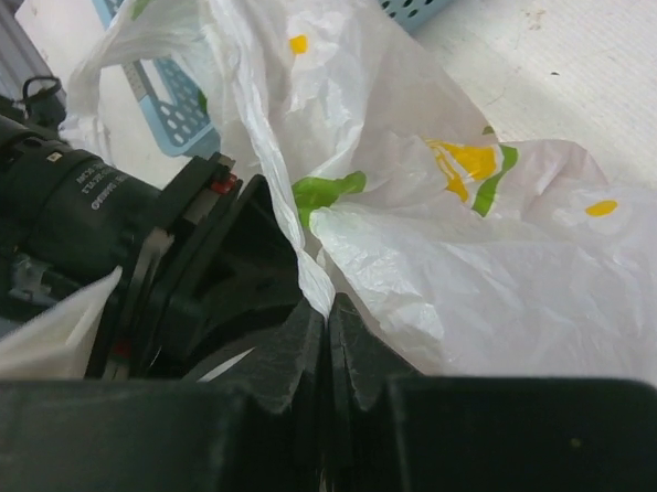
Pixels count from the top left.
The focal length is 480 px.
the spot at pixel x=325, y=361 range from camera: 10 cm
the spot at pixel x=636, y=59 range from camera: 31 cm
the spot at pixel x=93, y=11 range from camera: 54 cm
the spot at pixel x=101, y=328 range from camera: 15 cm
the spot at pixel x=529, y=102 range from camera: 34 cm
